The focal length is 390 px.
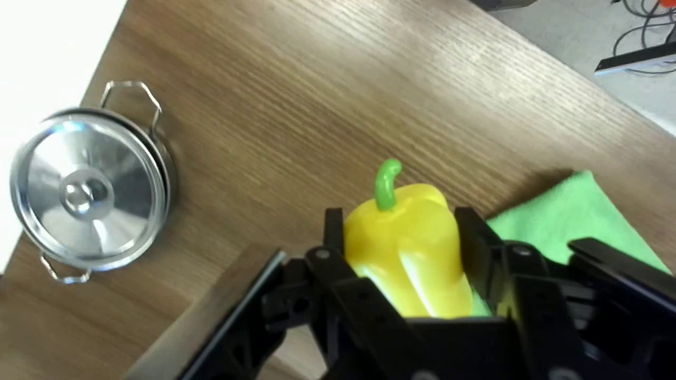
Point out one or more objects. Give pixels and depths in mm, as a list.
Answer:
- green cloth (576, 221): 243 mm
- lidded pot (90, 190): 238 mm

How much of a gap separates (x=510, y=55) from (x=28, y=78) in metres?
0.325

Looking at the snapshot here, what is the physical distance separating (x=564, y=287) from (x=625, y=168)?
0.672 ft

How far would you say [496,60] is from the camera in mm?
255

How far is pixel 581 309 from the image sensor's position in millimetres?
116

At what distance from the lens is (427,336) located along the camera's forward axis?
0.293ft

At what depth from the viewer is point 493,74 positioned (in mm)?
257

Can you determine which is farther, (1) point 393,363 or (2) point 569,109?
(2) point 569,109

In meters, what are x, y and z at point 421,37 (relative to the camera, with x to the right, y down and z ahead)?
(0.054, -0.101, 0.253)

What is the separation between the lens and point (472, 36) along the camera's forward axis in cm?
25.3

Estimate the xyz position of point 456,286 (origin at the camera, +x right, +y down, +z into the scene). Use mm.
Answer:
(44, 36, 145)

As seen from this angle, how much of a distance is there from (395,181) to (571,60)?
0.857 meters

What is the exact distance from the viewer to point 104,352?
0.991 ft

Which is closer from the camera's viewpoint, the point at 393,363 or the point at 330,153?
the point at 393,363

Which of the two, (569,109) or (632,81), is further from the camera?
(632,81)

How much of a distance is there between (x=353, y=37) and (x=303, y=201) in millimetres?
116

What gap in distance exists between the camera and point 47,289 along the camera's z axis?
0.963 feet

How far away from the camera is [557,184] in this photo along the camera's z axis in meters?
0.250
